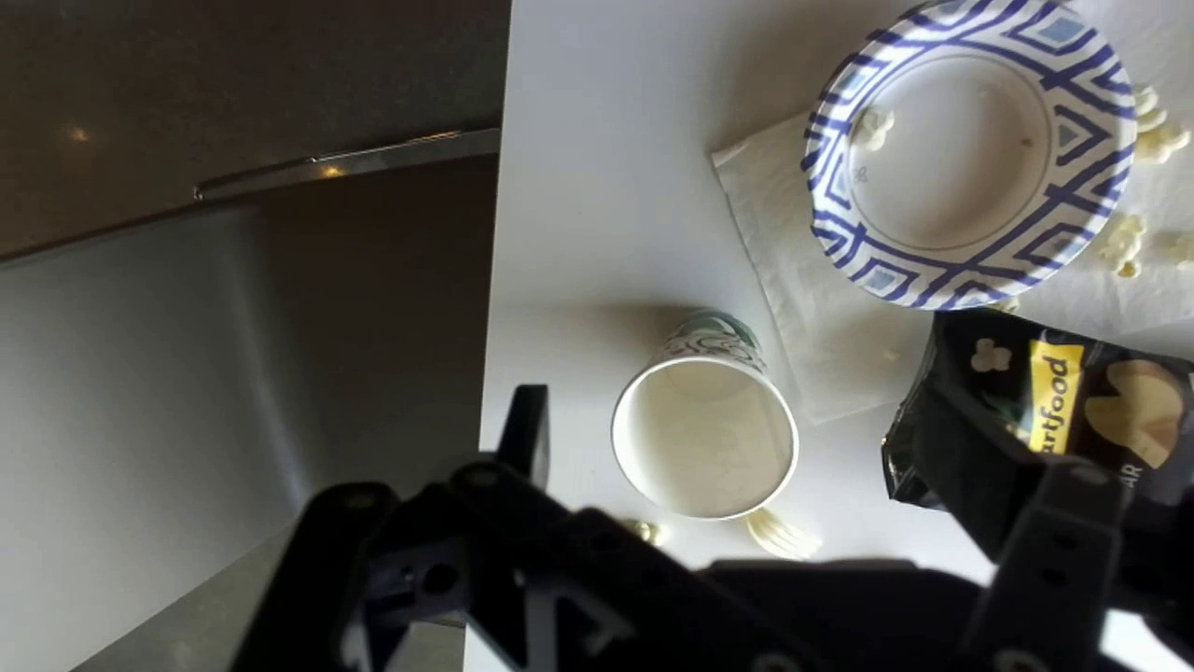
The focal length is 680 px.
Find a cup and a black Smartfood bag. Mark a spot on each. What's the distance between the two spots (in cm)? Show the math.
Cup: pixel (702, 430), depth: about 42.0 cm
Black Smartfood bag: pixel (1088, 398), depth: about 37.2 cm
Offset across the image: about 20.3 cm
Depth offset = 42.0 - 37.2 = 4.8 cm
Distance = sqrt(offset across the image^2 + depth offset^2) = sqrt(20.3^2 + 4.8^2) = 20.9 cm
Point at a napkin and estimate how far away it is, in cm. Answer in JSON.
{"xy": [852, 337], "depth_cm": 41.1}
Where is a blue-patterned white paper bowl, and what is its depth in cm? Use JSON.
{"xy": [959, 211], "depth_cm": 37.5}
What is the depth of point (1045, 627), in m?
0.074
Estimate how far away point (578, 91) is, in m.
0.394
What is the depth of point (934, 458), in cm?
15.3
